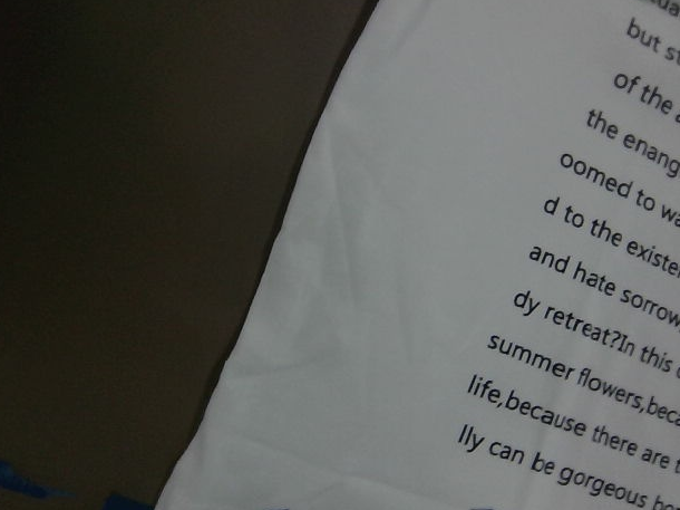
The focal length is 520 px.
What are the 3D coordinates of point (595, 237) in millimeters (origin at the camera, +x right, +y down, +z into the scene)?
(119, -8, 240)

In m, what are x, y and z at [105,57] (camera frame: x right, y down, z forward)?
(-0.087, -0.073, 0.192)

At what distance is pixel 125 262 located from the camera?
0.650 feet

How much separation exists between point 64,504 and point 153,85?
6.47 inches

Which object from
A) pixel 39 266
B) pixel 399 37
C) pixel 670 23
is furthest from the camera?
pixel 670 23

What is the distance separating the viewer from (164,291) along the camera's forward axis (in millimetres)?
202

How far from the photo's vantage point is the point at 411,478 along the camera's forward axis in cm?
22.9

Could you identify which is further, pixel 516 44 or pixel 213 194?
pixel 516 44

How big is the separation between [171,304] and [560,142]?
0.595ft

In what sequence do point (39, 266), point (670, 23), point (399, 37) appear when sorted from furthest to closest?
point (670, 23) > point (399, 37) > point (39, 266)

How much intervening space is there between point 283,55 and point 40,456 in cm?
18.0

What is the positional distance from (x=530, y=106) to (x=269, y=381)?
0.163 meters

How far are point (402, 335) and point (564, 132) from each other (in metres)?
0.117

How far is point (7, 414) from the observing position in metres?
0.193

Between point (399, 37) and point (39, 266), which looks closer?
point (39, 266)

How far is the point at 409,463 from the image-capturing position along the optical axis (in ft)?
0.747

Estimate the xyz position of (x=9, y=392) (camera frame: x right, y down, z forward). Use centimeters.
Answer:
(-12.3, 5.1, 19.3)

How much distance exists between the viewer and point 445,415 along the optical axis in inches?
9.05

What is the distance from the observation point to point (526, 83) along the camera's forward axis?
0.227m

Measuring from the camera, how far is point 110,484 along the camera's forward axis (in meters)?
0.203

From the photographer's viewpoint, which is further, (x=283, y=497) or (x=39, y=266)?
(x=283, y=497)

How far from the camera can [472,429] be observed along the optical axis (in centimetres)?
23.3

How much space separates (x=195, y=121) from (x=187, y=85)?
0.53 inches
